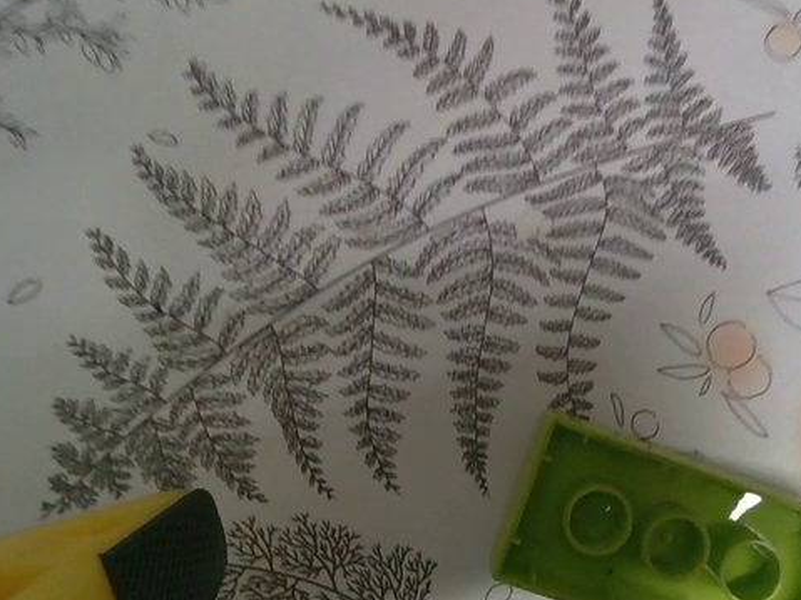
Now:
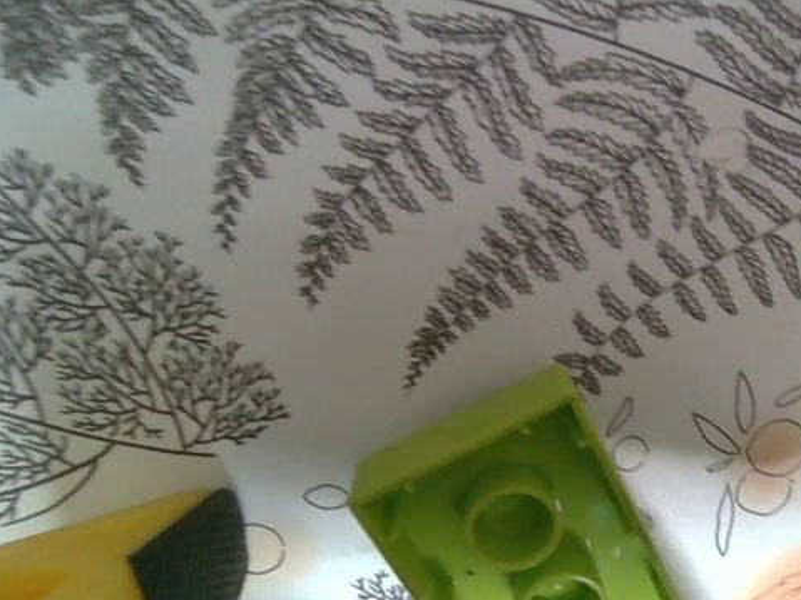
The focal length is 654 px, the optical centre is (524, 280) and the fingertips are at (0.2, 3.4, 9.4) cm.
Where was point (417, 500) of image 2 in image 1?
[533, 549]
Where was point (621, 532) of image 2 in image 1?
[671, 473]
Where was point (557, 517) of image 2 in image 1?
[616, 492]
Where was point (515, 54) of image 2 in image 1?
[387, 279]
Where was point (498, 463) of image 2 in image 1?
[560, 491]
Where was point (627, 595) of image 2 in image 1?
[717, 508]
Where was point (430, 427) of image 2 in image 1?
[509, 500]
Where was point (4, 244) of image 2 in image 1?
[226, 588]
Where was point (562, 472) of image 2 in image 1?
[597, 465]
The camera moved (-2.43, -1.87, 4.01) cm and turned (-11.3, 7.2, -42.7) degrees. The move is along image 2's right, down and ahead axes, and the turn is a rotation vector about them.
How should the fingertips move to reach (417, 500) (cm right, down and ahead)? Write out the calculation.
Match in image 1: (533, 549)
Lens distortion: small
Corrected for the turn = (533, 549) rotated by (11.3, -7.2, 42.7) degrees = (325, 332)
Parallax in y = 332 - 500 = -168 px
Pixels from centre = 332 - 280 = 52 px
Depth = (focal length × move down - pixels from centre × move ahead) / parallax = (654 × (-1.87) - 52 × 4.01) / (-168) = (-1222.98 - 208.52) / (-168) = -1431.5 / (-168) = 8.5 cm
Right of the camera = (x - centre x) × depth / focal length = (417 - 524) × 8.5 / 654 = -1.4 cm
Down from the camera = (y - centre y) × depth / focal length = (500 - 280) × 8.5 / 654 = 2.9 cm
Offset = (right, down, depth) - fingertips = (-1.4, 2.9, 8.5) - (0.2, 3.4, 9.4) = (-1.6, -0.5, -0.9) cm
If I closed now, would that point be between the fingertips? yes
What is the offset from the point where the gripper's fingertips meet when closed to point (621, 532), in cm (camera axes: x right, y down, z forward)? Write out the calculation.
Match in image 1: (671, 473)
Lens distortion: small
Corrected for the turn = (671, 473) rotated by (11.3, -7.2, 42.7) degrees = (474, 366)
Parallax in y = 366 - 532 = -166 px
Pixels from centre = 366 - 280 = 86 px
Depth = (focal length × move down - pixels from centre × move ahead) / parallax = (654 × (-1.87) - 86 × 4.01) / (-166) = (-1222.98 - 344.86) / (-166) = -1567.84 / (-166) = 9.4 cm
Right of the camera = (x - centre x) × depth / focal length = (621 - 524) × 9.4 / 654 = 1.4 cm
Down from the camera = (y - centre y) × depth / focal length = (532 - 280) × 9.4 / 654 = 3.6 cm
Offset = (right, down, depth) - fingertips = (1.4, 3.6, 9.4) - (0.2, 3.4, 9.4) = (1.2, 0.2, 0.0) cm
If I closed now, would that point be between the fingertips? yes
